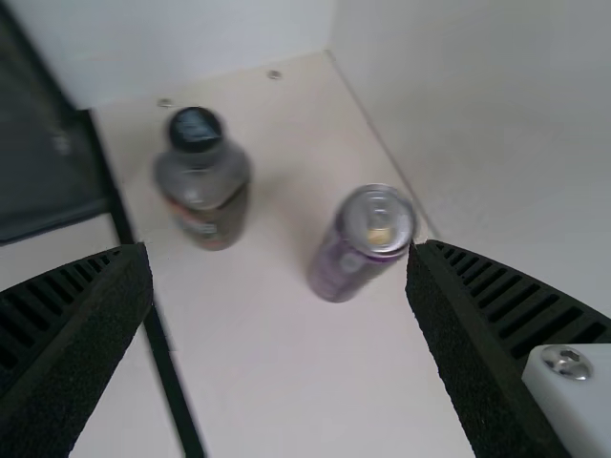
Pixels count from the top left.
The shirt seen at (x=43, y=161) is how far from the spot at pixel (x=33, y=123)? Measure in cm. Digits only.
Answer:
shirt not visible
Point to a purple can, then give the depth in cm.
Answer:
(x=352, y=253), 24.9 cm
